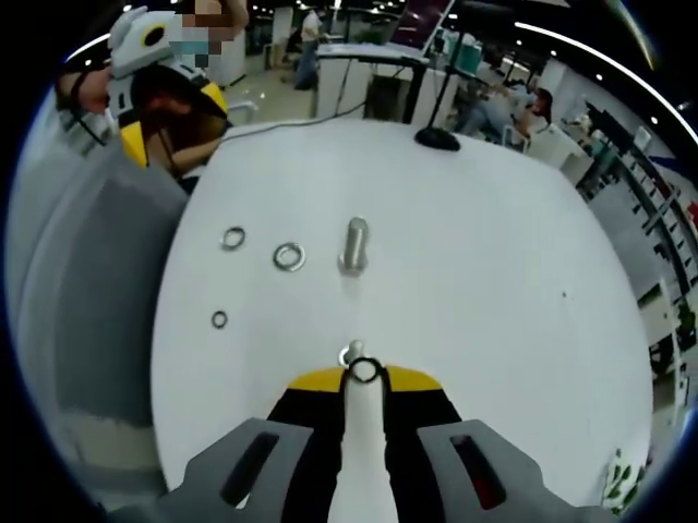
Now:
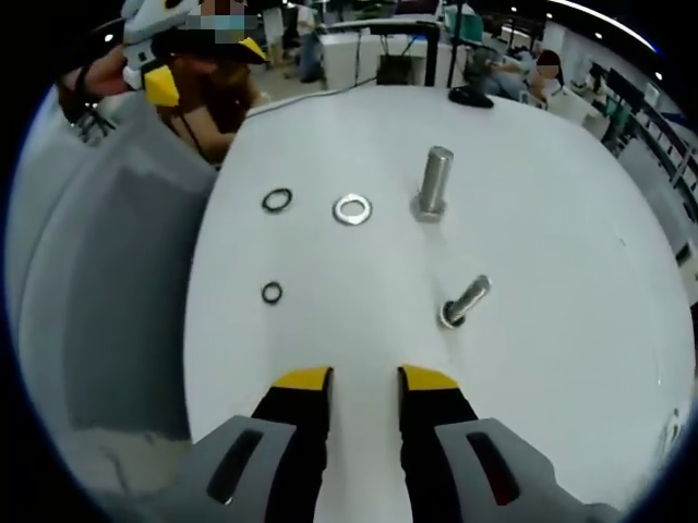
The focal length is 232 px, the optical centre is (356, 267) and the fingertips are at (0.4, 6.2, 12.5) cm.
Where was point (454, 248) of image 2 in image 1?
[366, 302]
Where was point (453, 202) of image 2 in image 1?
[378, 257]
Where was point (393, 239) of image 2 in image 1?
[316, 288]
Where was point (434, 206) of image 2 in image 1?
[356, 263]
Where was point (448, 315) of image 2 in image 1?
[344, 359]
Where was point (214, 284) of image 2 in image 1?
[177, 305]
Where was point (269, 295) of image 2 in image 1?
[217, 321]
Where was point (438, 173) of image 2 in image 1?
[357, 241]
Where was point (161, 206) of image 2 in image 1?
[139, 221]
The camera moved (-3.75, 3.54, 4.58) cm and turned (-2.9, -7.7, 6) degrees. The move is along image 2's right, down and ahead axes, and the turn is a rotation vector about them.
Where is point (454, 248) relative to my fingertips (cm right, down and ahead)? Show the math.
Same point in image 1: (366, 302)
Lens distortion: too large to triangulate
Depth: about 18.4 cm
Right of the camera: about 8.3 cm
Down from the camera: about -1.5 cm
From the fingertips = (right, down, depth) - fingertips = (8.3, -1.5, 18.4) - (0.4, 6.2, 12.5) = (7.9, -7.7, 5.9) cm
Would closing now pinch that exact spot? no
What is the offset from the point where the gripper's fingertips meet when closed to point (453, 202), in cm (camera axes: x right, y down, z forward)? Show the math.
Same point in image 1: (378, 257)
Lens distortion: too large to triangulate
Depth: about 21.1 cm
Right of the camera: about 9.6 cm
Down from the camera: about -6.5 cm
From the fingertips = (right, down, depth) - fingertips = (9.6, -6.5, 21.1) - (0.4, 6.2, 12.5) = (9.2, -12.7, 8.6) cm
Would closing now pinch that exact spot? no
